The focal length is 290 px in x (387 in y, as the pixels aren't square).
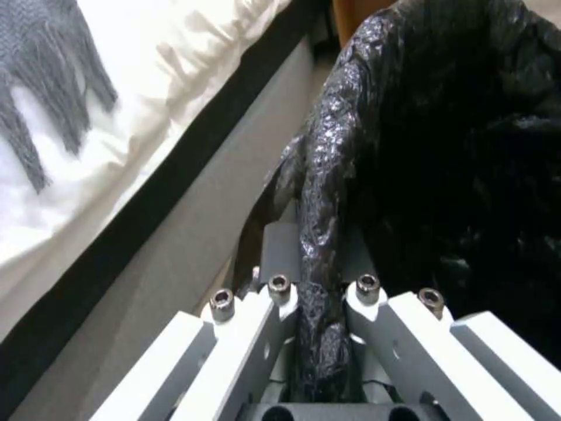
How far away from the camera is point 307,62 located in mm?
1221

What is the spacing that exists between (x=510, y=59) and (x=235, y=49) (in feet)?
2.071

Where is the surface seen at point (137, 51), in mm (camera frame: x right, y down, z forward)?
(-228, -191, 448)

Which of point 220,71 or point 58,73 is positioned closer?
point 58,73

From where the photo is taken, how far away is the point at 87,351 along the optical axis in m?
0.460

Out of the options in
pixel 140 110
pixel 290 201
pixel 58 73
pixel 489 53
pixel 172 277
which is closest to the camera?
pixel 290 201

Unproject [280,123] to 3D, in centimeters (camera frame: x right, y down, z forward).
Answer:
(-0.6, -21.7, 92.5)

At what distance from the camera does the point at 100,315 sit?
469mm

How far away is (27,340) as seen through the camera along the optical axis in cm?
36.6

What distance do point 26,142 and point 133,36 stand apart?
0.653ft

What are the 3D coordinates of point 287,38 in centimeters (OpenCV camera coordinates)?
(1.8, -47.3, 103.1)

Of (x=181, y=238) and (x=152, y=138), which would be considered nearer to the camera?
(x=152, y=138)

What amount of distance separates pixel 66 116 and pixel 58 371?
28.2 centimetres

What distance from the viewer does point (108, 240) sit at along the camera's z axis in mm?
454

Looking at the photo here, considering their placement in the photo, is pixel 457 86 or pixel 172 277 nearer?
pixel 457 86

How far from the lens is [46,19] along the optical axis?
0.350 meters

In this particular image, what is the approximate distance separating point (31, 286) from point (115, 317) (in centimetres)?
17.1

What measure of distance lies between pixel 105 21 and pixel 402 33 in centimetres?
44.0

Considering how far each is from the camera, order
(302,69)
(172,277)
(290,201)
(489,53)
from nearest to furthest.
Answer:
(290,201) → (489,53) → (172,277) → (302,69)

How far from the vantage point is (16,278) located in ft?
1.052

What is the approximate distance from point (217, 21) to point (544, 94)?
604 mm

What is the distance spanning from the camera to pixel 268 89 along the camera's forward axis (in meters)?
0.894

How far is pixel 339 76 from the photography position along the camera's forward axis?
12.7cm
